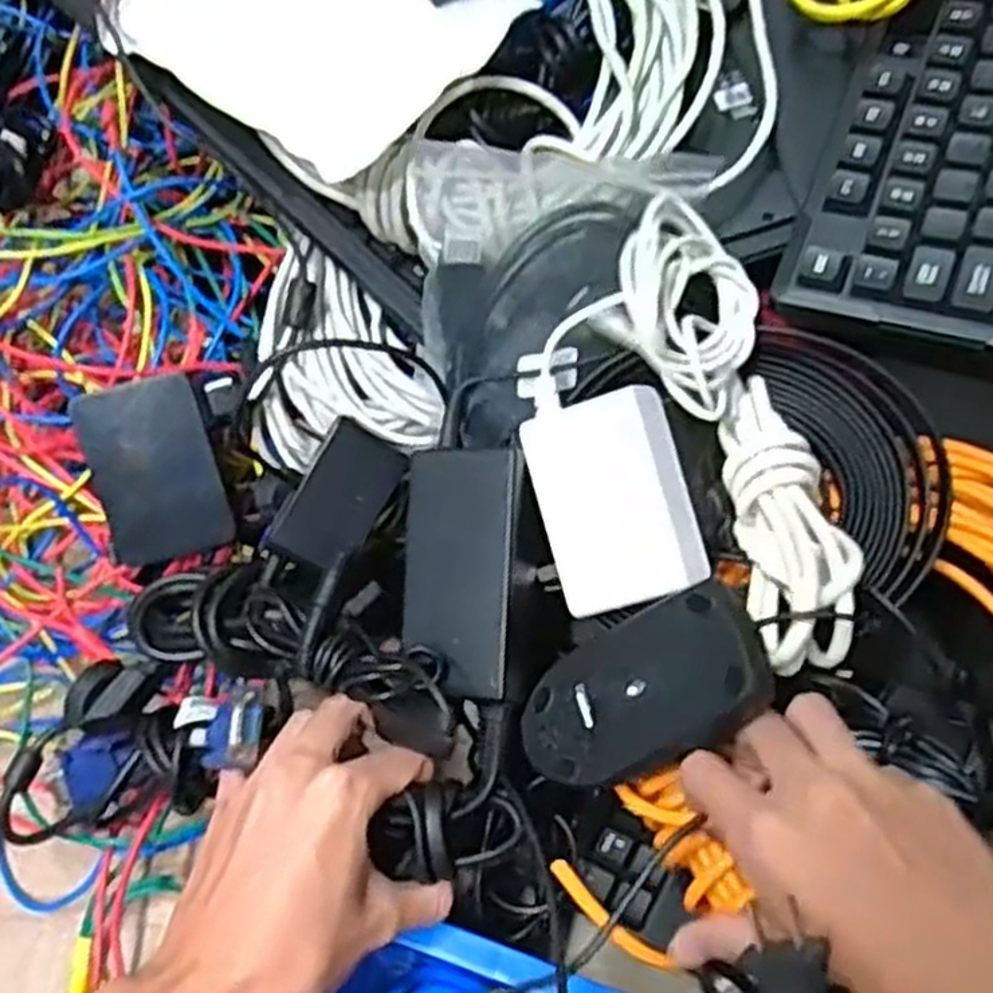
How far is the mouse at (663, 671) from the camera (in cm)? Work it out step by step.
Edge pixels: (522, 745), (763, 648)
Real span ≈ 10.6 cm
Span in the image = √((763 − 522)² + (745 − 648)²) = 260 px
Focal length ≈ 980 px
Distance = focal length × real span ÷ span in the image = 980 × 10.6 ÷ 260 = 40.0 cm
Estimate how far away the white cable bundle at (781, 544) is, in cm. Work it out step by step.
Edge pixels: (763, 379), (816, 667)
Real span ≈ 12.1 cm
Span in the image = √((816 − 763)² + (667 − 379)²) = 293 px
Distance = focal length × real span ÷ span in the image = 980 × 12.1 ÷ 293 = 40.5 cm
